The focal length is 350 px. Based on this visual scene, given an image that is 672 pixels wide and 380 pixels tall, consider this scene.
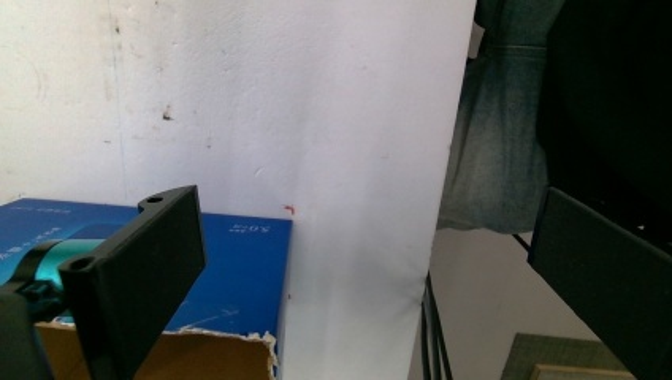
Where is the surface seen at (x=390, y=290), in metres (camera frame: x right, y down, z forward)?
(0.057, 0.106, 0.362)

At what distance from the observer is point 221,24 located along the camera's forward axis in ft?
0.925

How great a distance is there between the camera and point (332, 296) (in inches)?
14.15

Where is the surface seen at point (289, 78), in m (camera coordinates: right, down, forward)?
(-0.041, -0.097, 0.298)

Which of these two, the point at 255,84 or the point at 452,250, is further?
the point at 452,250

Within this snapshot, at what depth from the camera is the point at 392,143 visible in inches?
12.57

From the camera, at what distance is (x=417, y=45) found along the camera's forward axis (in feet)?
0.974

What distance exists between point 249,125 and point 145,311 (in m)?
0.251

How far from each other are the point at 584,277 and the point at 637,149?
11.99 inches

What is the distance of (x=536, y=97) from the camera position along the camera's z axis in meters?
0.379

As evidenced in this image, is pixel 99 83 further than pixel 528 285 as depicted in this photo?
No

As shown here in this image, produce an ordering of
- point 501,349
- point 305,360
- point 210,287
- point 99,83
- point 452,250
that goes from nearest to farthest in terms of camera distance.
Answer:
point 210,287, point 99,83, point 305,360, point 452,250, point 501,349

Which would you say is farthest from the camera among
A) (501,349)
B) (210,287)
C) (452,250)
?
(501,349)

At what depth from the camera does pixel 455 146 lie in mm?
411

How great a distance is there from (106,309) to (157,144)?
27.8cm

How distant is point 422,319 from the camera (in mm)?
380

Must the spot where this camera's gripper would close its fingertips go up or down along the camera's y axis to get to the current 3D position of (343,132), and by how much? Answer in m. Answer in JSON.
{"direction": "up", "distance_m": 0.060}

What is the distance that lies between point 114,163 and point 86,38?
10.4 centimetres

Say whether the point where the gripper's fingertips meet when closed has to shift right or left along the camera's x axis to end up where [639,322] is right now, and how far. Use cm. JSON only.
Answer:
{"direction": "right", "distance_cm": 5.0}

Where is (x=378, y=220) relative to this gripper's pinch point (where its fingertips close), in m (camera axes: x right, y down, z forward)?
(0.032, 0.023, 0.226)

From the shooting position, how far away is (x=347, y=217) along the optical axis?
0.336m

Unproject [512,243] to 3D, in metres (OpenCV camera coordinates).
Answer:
(0.546, 0.164, 1.060)

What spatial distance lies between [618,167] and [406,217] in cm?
19.7

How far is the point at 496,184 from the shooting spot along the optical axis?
0.408m

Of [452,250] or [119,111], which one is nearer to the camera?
[119,111]

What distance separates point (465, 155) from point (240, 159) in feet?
0.852

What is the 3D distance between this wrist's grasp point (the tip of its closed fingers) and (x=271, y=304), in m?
0.116
